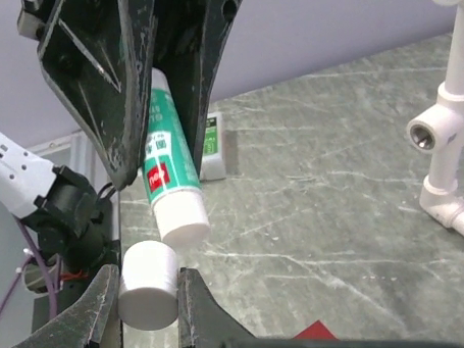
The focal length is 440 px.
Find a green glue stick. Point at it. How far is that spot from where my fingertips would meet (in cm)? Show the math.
Where the fingertips would meet: at (156, 278), depth: about 14.9 cm
Green glue stick: at (169, 174), depth: about 15.4 cm
Ahead = object depth - fingertip depth = 15.4 - 14.9 = 0.5 cm
Right of the fingertips: about 0.5 cm
Down from the fingertips: about -3.6 cm
Straight-line distance = sqrt(ahead^2 + right^2 + down^2) = sqrt(0.5^2 + 0.5^2 + (-3.6)^2) = 3.7 cm
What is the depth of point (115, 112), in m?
0.171
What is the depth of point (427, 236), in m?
0.511
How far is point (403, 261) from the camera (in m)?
0.502
